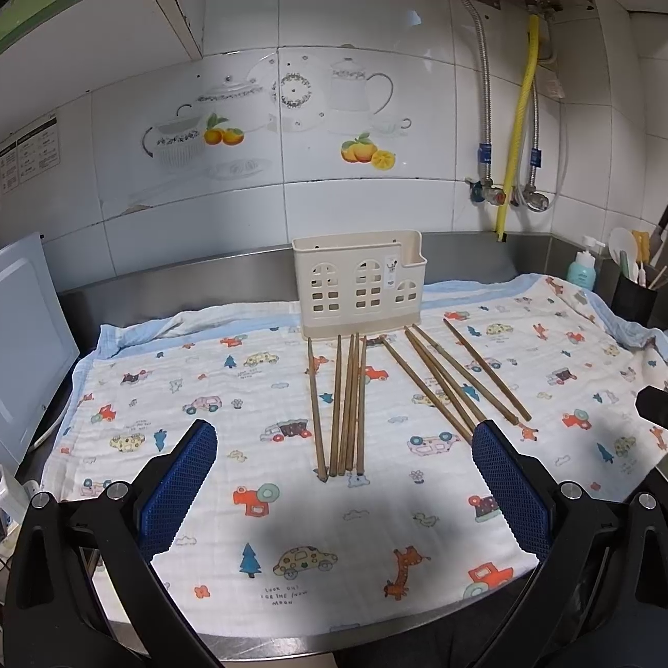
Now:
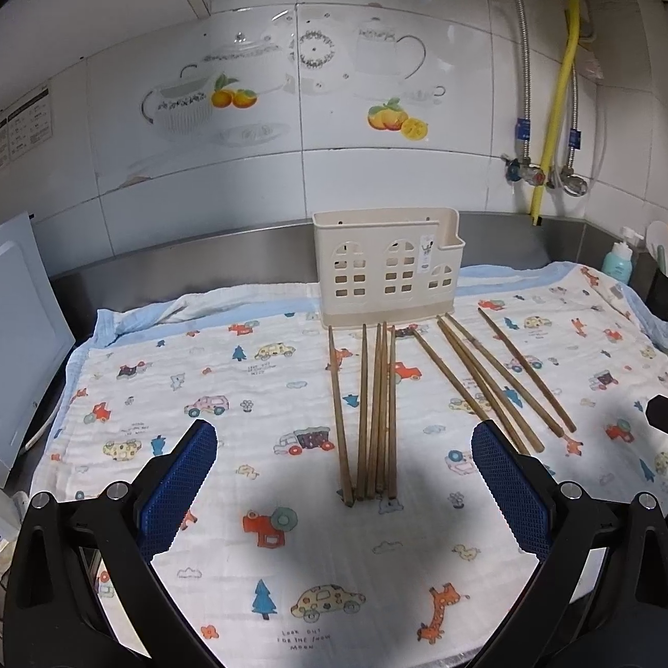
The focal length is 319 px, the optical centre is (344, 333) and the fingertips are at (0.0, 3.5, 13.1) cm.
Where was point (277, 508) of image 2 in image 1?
[262, 484]
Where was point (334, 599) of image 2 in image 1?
[310, 558]
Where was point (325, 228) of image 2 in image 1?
[303, 252]
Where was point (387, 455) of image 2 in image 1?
[356, 441]
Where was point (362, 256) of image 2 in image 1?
[335, 276]
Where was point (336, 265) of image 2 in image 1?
[313, 284]
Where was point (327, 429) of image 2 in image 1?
[305, 421]
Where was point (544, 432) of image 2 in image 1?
[499, 421]
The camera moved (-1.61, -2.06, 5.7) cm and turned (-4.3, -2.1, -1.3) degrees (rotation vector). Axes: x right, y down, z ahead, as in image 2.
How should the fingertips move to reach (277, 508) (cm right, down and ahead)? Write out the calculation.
In image 1: (262, 484)
Lens distortion: too large to triangulate
Depth by eye ≈ 22.3 cm
Right of the camera ≈ -5.4 cm
Down from the camera ≈ 14.1 cm
From the fingertips = (right, down, depth) - fingertips = (-5.4, 14.1, 22.3) - (0.0, 3.5, 13.1) = (-5.4, 10.6, 9.2) cm
If I closed now, would that point be between the fingertips? no
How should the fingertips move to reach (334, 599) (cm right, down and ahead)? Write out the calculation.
In image 1: (310, 558)
Lens distortion: too large to triangulate
Depth by eye ≈ 16.3 cm
Right of the camera ≈ -0.6 cm
Down from the camera ≈ 18.4 cm
From the fingertips = (right, down, depth) - fingertips = (-0.6, 18.4, 16.3) - (0.0, 3.5, 13.1) = (-0.6, 14.9, 3.2) cm
If I closed now, would that point be between the fingertips? no
